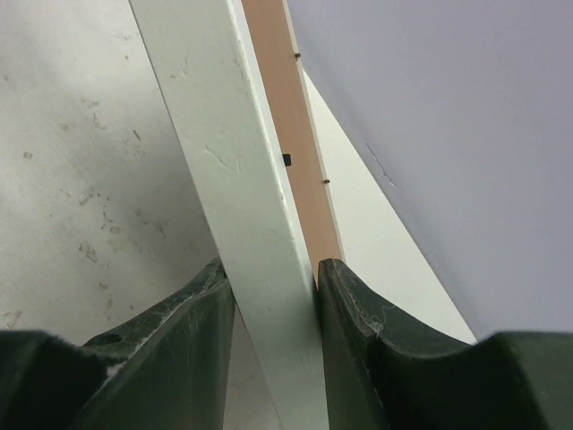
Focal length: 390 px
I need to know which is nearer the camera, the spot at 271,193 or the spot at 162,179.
The spot at 271,193
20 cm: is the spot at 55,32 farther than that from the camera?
Yes
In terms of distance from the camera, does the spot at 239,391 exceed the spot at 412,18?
No
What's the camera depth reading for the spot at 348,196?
65.3 cm
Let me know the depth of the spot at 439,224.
75.0 cm
